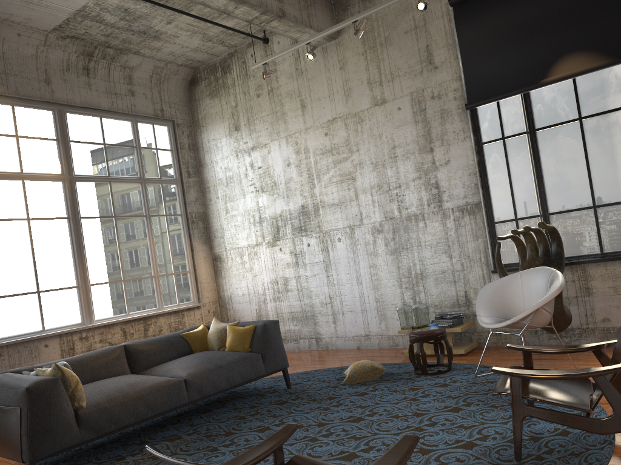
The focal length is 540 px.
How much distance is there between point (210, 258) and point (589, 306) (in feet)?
20.9

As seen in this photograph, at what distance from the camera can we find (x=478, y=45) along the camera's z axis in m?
6.76

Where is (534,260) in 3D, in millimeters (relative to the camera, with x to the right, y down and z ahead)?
(2553, 117, 6125)

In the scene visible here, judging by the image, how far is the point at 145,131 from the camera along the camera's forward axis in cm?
933

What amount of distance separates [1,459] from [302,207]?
526 cm

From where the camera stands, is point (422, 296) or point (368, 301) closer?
point (422, 296)

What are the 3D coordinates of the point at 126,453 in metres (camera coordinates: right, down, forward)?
(-1.61, 1.79, 4.71)

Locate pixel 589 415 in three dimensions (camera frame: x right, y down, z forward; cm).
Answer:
(168, 100, 325)

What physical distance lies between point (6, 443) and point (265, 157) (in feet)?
19.7

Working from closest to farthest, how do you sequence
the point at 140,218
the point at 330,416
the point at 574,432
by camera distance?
the point at 574,432
the point at 330,416
the point at 140,218

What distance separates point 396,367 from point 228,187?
4.74 metres

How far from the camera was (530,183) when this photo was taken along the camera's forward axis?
6614mm

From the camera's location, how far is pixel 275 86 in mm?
8823

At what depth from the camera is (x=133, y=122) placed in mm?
9141

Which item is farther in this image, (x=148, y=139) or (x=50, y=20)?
(x=148, y=139)

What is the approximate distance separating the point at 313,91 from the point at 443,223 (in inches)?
117

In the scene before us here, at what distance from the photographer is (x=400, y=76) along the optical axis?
7.45 meters

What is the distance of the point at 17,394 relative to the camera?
4.10 meters

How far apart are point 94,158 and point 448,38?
5.58m

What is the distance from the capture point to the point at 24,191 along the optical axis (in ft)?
24.8

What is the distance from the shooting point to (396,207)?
764 cm

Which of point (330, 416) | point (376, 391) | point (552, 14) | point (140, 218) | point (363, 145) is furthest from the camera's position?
point (140, 218)
